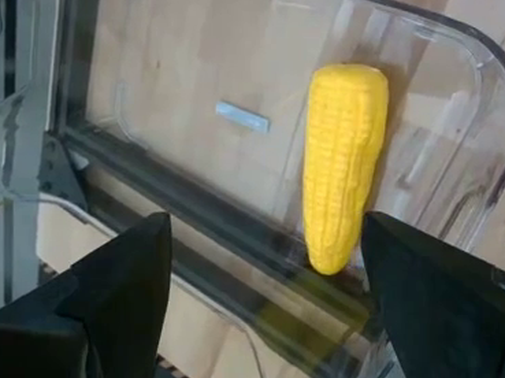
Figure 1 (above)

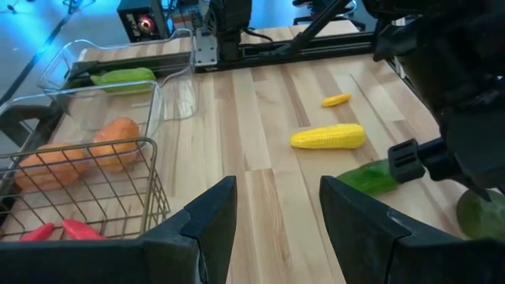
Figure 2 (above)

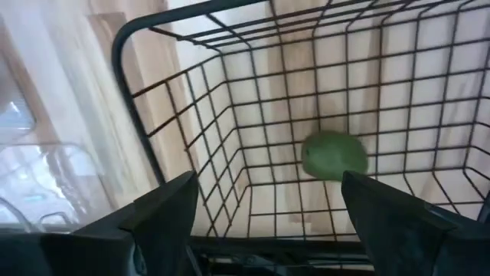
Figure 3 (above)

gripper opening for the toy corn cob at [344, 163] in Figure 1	0.039 metres
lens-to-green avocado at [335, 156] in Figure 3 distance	0.227 metres
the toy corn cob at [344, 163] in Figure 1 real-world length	0.121 metres
